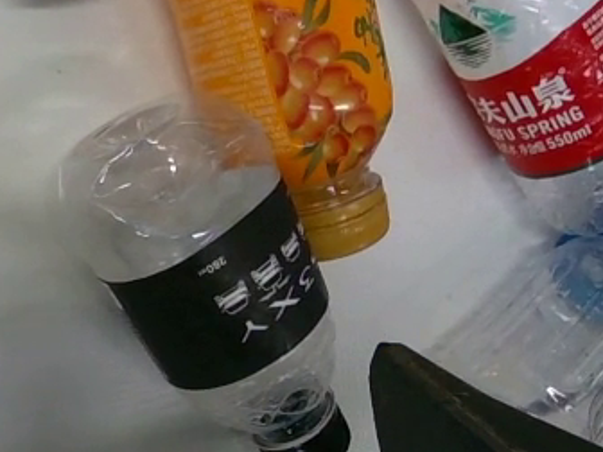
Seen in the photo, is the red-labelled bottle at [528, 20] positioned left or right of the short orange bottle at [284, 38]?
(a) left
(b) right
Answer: (b)
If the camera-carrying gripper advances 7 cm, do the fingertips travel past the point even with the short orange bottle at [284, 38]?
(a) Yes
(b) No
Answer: (b)
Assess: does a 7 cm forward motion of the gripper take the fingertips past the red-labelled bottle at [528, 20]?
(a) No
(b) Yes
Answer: (a)
